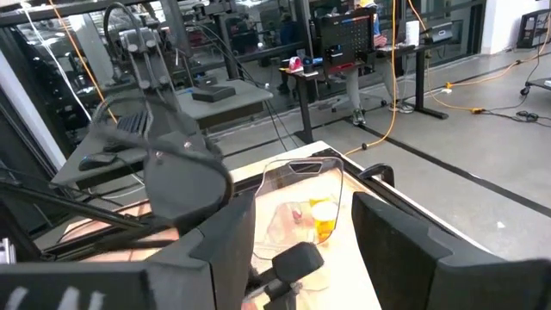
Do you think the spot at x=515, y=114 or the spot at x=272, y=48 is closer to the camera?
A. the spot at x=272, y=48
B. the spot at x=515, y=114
B. the spot at x=515, y=114
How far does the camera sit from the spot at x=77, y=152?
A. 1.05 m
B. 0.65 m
A. 1.05 m
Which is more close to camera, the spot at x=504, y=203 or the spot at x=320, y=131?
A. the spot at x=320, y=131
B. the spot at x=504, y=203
B. the spot at x=504, y=203
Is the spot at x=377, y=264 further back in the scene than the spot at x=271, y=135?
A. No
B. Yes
A. No
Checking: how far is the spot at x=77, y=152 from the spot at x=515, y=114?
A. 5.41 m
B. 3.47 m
B. 3.47 m
